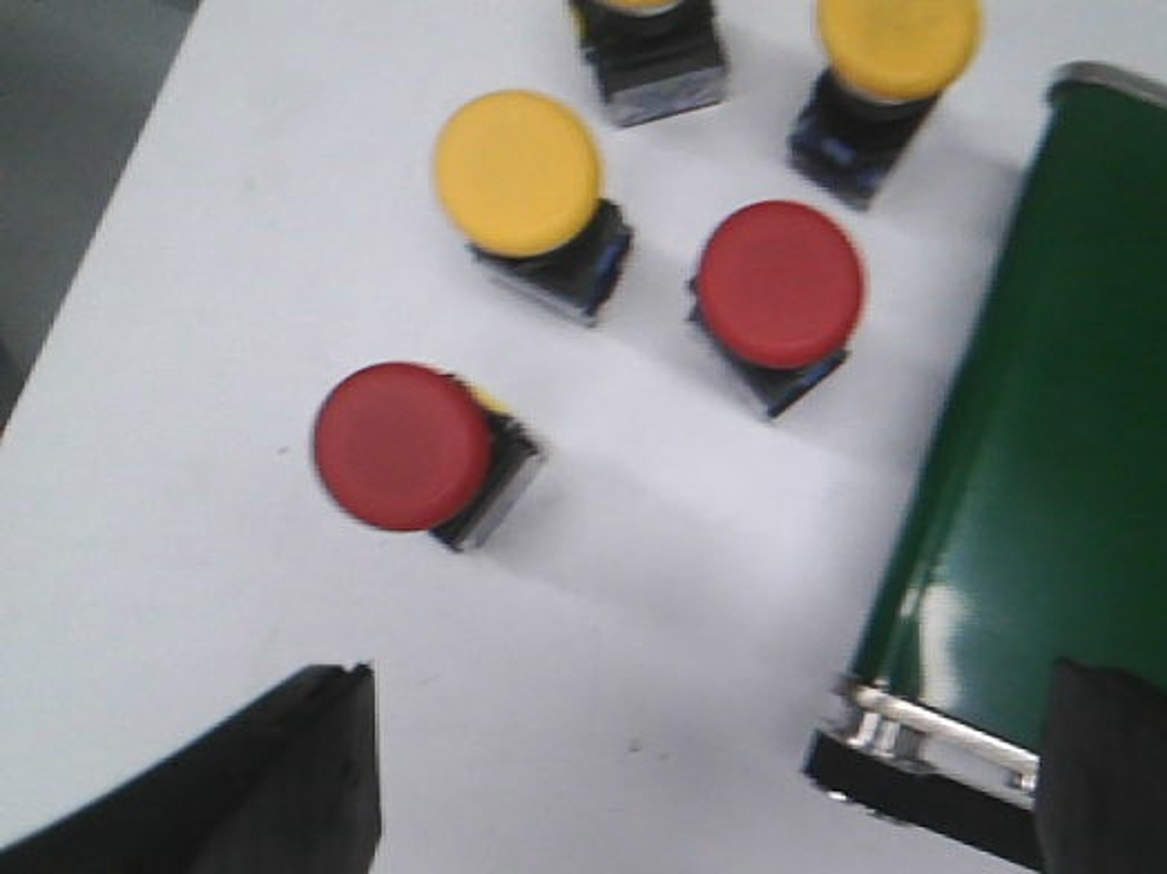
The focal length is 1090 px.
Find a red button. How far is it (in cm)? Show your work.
Location: (404, 433)
Edge pixels: (313, 447), (492, 447)
Apparent size = 492 - 313 = 179 px
True size ≈ 3.8 cm
Distance from the camera = focal length · true size / apparent size = 1090 · 3.8 / 179 = 23.1 cm
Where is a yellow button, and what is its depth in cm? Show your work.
Location: (518, 157)
Edge pixels: (516, 90), (516, 255)
Apparent size = 255 - 90 = 165 px
True size ≈ 3.8 cm
Distance from the camera = focal length · true size / apparent size = 1090 · 3.8 / 165 = 25.1 cm
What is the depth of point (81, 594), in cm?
31.2
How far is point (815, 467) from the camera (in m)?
0.316
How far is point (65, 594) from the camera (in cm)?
31.1
